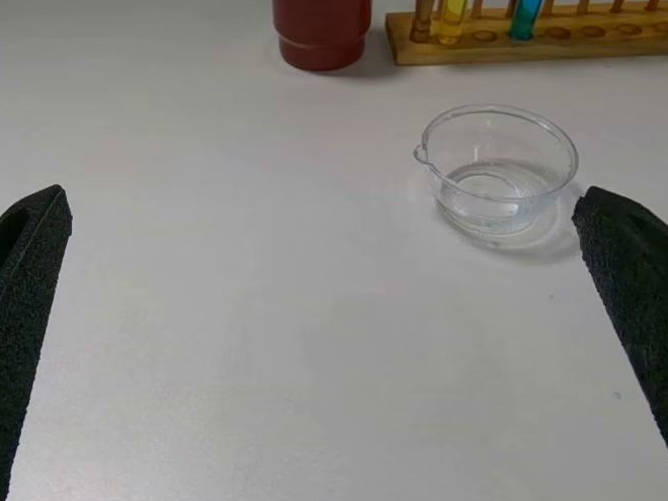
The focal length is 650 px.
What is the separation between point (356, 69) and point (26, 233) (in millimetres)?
436

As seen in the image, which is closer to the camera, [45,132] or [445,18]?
[45,132]

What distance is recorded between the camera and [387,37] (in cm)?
53.8

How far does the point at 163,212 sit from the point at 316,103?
14.6 centimetres

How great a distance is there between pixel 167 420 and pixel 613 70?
416 mm

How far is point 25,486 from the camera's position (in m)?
0.28

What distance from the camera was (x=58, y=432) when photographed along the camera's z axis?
0.30m

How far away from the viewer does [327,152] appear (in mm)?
440

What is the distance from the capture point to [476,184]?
0.42 m

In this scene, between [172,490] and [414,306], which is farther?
[414,306]

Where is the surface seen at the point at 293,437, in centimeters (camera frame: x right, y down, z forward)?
(-2.0, 8.6, 30.5)

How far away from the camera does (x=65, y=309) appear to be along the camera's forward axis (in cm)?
34.9

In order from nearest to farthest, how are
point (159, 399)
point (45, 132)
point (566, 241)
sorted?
point (159, 399) < point (566, 241) < point (45, 132)

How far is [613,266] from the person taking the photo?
0.12m

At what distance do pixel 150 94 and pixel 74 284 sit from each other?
185 millimetres

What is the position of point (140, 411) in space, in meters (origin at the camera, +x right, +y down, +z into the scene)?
(-0.094, 0.077, 0.310)

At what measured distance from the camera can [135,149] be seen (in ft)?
1.45

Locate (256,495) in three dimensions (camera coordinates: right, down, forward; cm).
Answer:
(-3.4, 10.6, 28.6)

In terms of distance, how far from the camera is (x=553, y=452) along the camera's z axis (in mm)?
305

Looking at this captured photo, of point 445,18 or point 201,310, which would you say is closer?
point 201,310

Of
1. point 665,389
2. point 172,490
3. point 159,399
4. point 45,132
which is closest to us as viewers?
point 665,389

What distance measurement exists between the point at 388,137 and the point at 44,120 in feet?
0.83

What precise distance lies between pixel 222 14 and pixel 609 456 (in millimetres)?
453
